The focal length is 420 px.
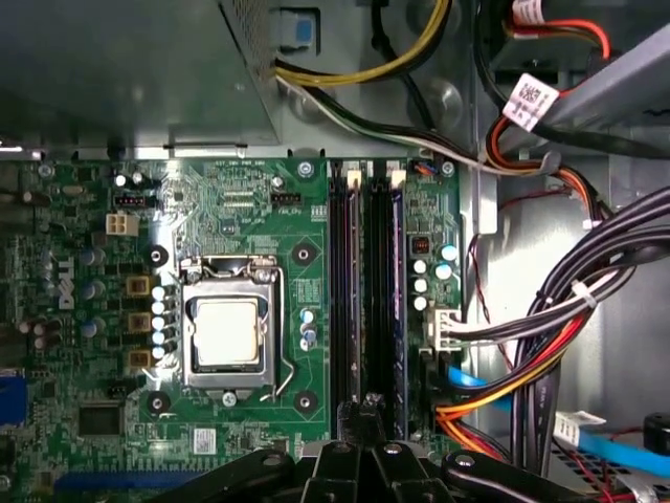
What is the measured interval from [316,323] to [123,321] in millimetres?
99

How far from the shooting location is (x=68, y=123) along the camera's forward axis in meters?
0.183

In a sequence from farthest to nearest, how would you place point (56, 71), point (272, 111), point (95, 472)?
point (95, 472) > point (272, 111) > point (56, 71)

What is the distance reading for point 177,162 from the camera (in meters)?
0.212

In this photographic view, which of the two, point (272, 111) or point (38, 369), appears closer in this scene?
point (272, 111)

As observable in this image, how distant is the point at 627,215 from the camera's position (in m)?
0.155

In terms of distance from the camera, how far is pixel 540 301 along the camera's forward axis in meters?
0.171

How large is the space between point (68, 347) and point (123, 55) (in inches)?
6.17

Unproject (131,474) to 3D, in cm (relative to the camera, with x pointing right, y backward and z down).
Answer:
(-10.3, -20.9, 11.0)

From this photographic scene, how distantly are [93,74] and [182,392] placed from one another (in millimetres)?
150

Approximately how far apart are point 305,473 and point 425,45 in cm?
16.0

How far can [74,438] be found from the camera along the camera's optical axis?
0.689 feet

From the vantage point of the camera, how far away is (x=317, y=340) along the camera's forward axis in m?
0.212

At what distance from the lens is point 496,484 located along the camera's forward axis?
9.0 cm

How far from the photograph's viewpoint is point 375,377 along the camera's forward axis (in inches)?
8.19

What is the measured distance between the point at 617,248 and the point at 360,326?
11.4 cm

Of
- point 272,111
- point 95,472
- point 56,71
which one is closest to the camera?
point 56,71

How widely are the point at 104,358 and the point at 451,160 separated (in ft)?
0.673

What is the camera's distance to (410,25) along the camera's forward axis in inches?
8.86

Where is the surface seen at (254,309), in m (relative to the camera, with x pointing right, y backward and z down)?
(-0.039, -0.206, 0.026)

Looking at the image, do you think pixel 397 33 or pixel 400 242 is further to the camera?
pixel 397 33

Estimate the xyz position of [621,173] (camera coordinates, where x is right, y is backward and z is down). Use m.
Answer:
(0.120, -0.171, -0.035)

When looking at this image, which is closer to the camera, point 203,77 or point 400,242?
point 203,77
